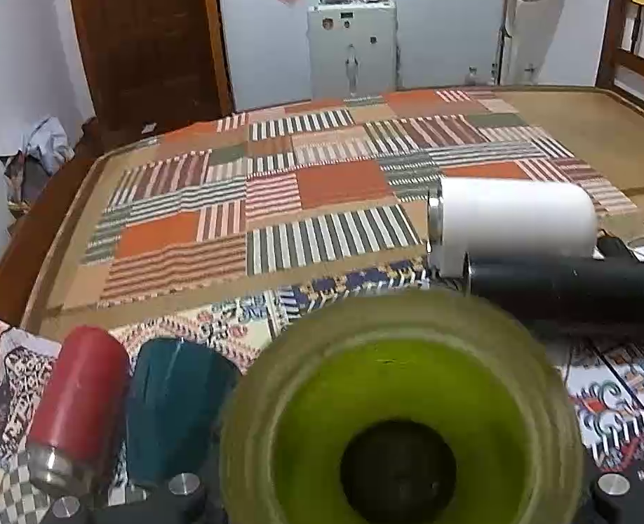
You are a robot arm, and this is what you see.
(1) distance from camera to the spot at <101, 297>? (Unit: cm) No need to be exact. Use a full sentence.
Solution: The range from the camera to the spot at <101, 297> is 70 centimetres.
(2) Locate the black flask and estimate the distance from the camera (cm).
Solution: <590, 293>, 25 centimetres
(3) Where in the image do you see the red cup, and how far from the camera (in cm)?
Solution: <78, 406>, 24 centimetres
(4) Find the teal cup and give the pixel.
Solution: <176, 399>
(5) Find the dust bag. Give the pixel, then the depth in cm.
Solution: I can't find the dust bag in this picture.
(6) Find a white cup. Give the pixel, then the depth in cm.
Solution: <516, 223>, 30 centimetres
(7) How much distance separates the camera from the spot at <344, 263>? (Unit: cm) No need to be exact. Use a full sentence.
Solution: From the lens, the spot at <344, 263> is about 69 centimetres away.
